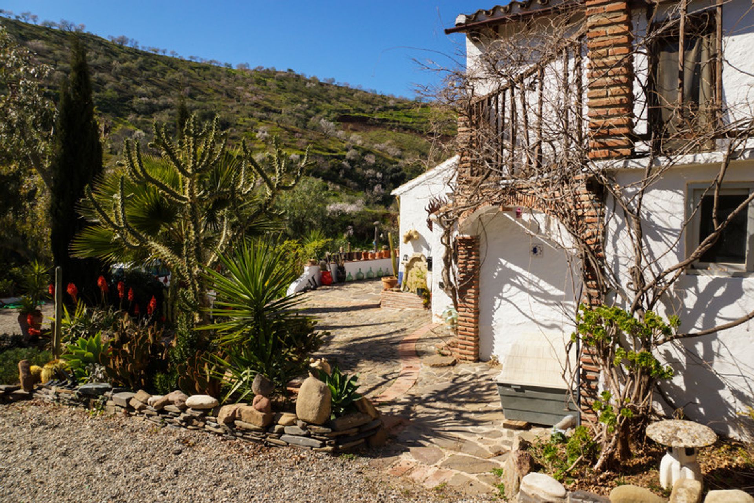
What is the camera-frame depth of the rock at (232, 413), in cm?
621.9
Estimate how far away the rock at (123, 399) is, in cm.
721.1
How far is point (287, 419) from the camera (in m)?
5.949
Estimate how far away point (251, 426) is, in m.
6.062
